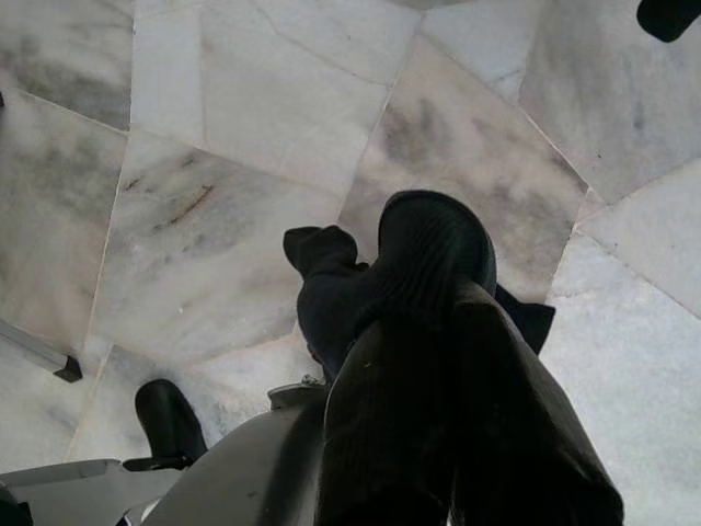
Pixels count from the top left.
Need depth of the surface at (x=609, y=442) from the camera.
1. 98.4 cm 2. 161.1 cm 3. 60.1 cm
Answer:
3.
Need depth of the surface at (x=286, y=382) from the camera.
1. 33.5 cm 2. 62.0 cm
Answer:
2.
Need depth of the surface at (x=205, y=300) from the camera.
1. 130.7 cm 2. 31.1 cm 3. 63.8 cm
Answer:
3.
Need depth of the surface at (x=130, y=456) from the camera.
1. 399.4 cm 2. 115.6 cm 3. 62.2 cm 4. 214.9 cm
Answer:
3.
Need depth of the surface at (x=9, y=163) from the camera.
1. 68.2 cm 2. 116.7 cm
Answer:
1.
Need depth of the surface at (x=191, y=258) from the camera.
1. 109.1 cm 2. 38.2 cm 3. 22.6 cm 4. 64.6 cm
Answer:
4.
